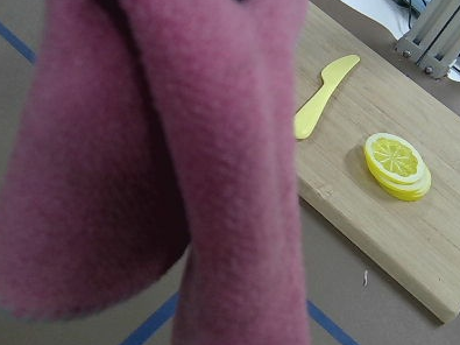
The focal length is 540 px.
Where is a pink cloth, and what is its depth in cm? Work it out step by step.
Position in the image: (156, 143)
Edges: (3, 186), (295, 182)
Apparent size = √((295 − 3)² + (186 − 182)²) = 292 px
True size ≈ 5.6 cm
Depth = focal length × true size / apparent size = 540 × 5.6 / 292 = 10.4 cm
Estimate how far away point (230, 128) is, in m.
0.09
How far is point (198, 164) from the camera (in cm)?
8.8
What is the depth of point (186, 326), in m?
0.11
